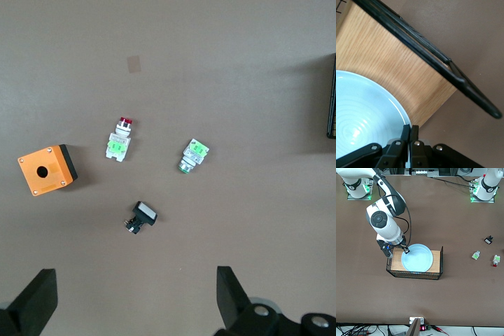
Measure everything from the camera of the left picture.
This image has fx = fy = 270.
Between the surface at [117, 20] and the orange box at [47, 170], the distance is 30.8 centimeters.
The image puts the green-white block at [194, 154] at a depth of 51.7 centimeters.
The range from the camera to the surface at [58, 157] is 49.2 centimeters.
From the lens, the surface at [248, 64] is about 51.4 centimeters away.
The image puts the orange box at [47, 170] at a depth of 49.6 centimeters.
